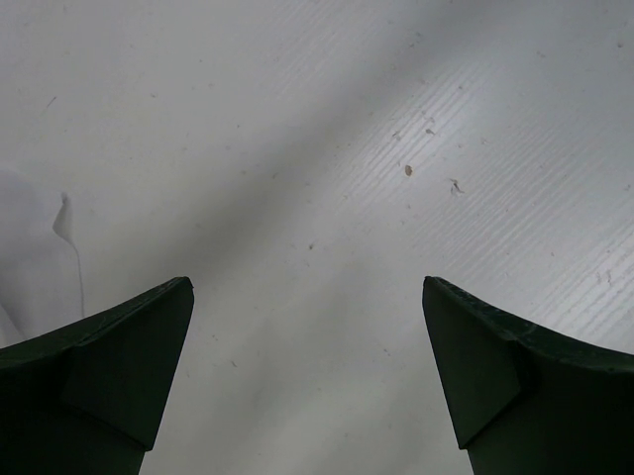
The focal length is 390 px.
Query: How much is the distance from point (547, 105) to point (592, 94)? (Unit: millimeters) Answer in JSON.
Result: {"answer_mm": 22}
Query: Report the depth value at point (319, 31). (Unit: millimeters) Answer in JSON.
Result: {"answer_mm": 235}
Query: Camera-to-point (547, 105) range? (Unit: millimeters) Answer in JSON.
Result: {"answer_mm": 204}
